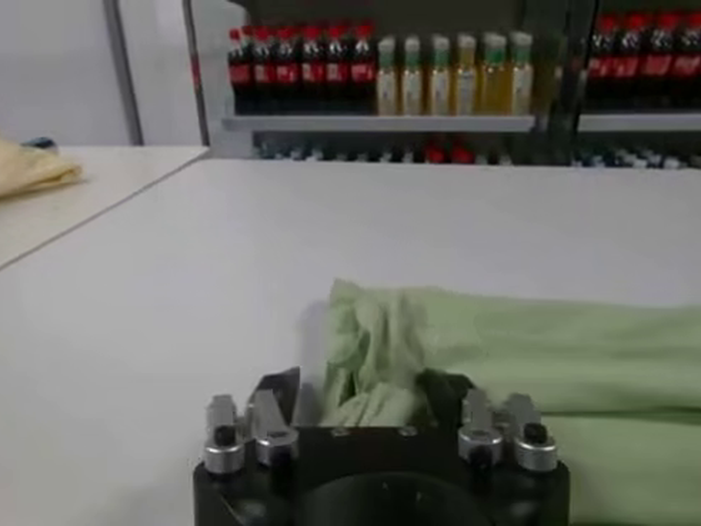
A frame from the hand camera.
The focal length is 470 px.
Input: What's the z-distance of the point at [63, 360] from the camera? I need it in centimetres.
Output: 24 cm
Input: From where this photo was taken, how far away is the clothes near [371, 343]? I need it in centimetres.
Output: 24 cm
Input: What's the as-the-crow-flies distance from the point at [44, 155] to the clothes near [371, 343]? I need it in centimetres.
Output: 51 cm
Input: the depth at the point at [566, 69]? I need it in centimetres.
Output: 110 cm
Input: Tell me whether the point at [44, 155] is closer to the camera than the point at [556, 29].
Output: yes
